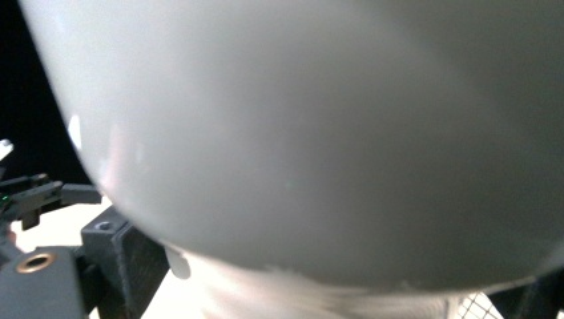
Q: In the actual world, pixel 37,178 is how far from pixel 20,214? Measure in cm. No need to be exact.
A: 5
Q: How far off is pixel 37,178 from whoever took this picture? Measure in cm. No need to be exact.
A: 33
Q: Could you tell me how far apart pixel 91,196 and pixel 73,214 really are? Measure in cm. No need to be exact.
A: 14
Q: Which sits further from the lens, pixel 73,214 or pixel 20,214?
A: pixel 73,214
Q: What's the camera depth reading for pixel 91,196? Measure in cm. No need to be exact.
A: 35
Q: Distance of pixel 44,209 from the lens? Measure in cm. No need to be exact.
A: 32
